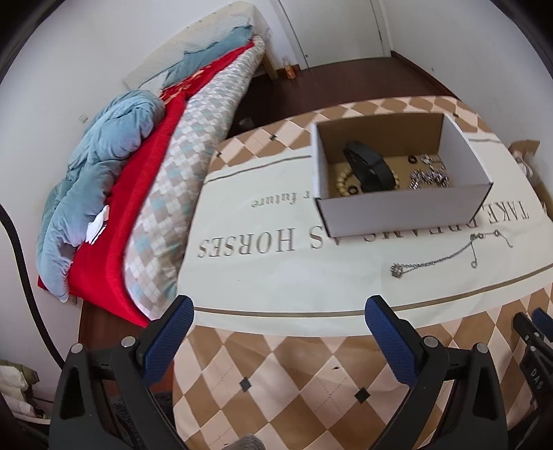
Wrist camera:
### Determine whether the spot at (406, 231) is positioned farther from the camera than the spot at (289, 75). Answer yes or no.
no

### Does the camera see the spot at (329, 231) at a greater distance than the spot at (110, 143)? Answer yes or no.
no

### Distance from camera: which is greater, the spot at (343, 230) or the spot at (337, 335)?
spot at (343, 230)

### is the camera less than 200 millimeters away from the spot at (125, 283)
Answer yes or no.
no

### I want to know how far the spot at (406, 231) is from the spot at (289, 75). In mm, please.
1947

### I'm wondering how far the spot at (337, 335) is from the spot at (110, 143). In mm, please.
766

